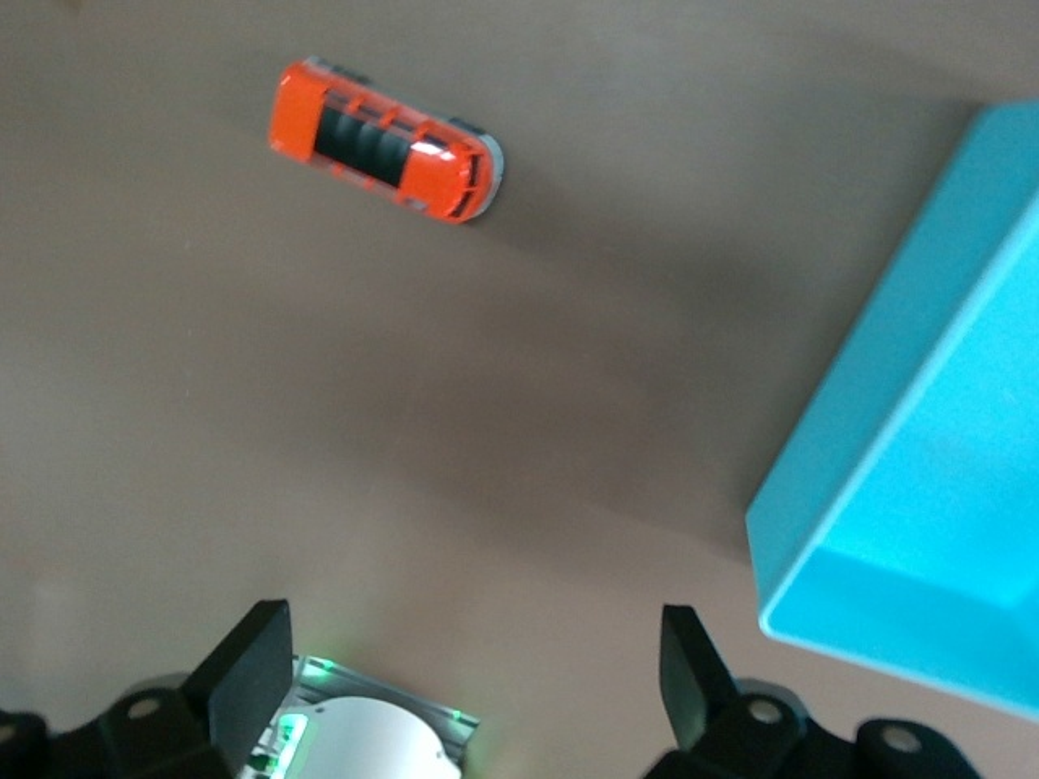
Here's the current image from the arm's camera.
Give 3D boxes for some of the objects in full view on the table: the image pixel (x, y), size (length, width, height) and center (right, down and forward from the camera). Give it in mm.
orange toy car: [325, 116], [117, 47, 61], [-67, -136, 347] mm

